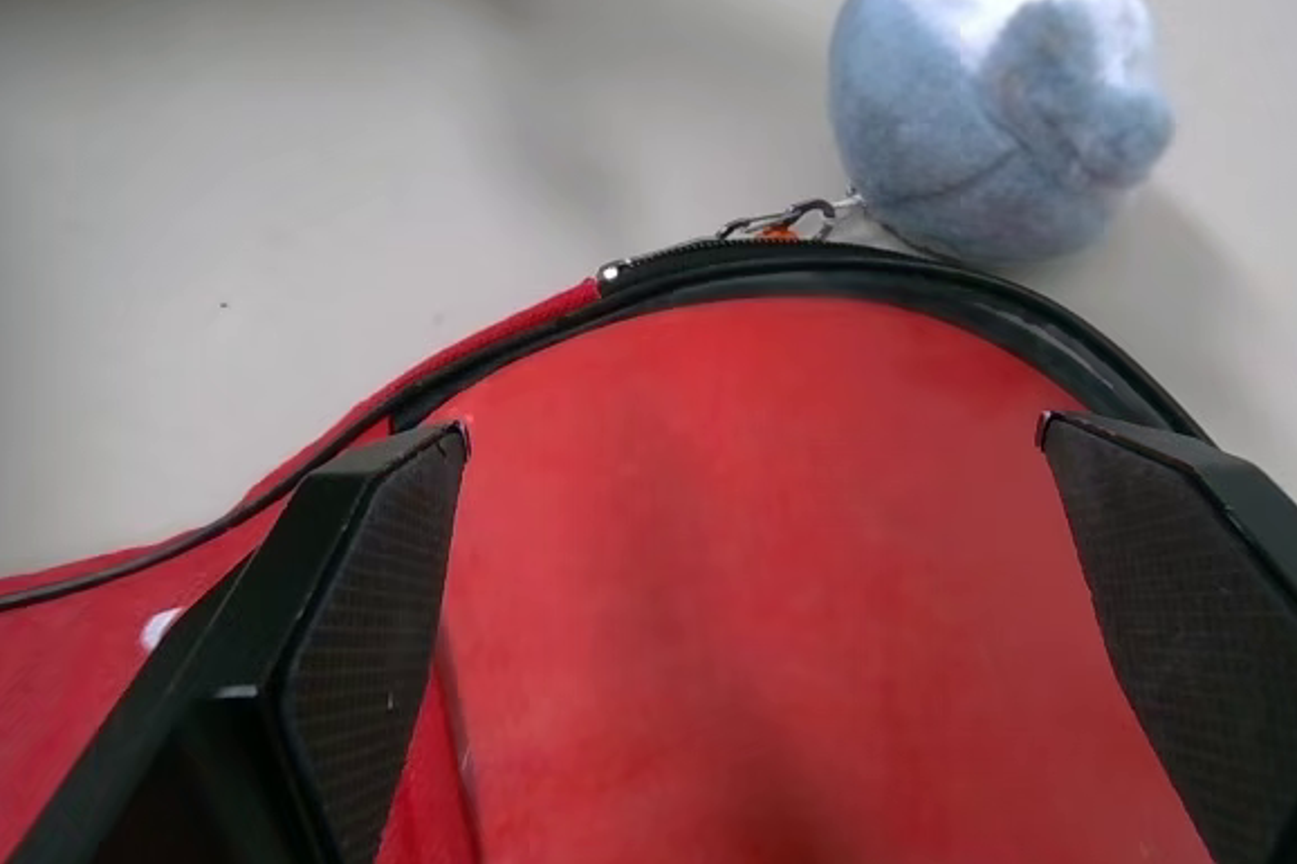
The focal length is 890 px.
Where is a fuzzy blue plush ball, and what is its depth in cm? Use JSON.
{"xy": [999, 111], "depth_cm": 18.0}
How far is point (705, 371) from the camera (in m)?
0.192
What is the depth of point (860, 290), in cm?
20.3
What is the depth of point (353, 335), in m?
0.206
